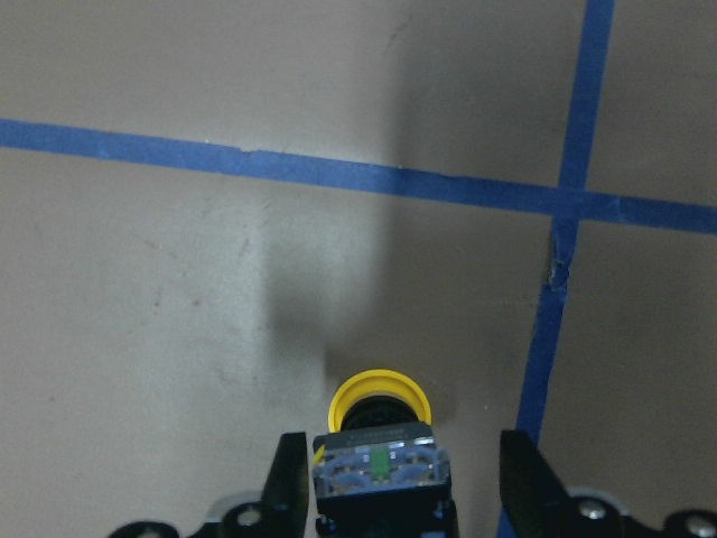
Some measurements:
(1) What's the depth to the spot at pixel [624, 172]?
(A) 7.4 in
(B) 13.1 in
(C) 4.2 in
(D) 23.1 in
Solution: A
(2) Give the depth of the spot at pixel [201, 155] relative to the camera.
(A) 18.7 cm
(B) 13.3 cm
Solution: A
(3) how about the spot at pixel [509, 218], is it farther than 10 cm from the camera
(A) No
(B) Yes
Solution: B
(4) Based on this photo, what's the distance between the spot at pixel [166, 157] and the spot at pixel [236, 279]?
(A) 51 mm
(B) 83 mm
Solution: A
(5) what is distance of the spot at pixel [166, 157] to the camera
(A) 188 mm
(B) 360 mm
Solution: A
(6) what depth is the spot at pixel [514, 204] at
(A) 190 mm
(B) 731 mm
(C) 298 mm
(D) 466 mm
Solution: A
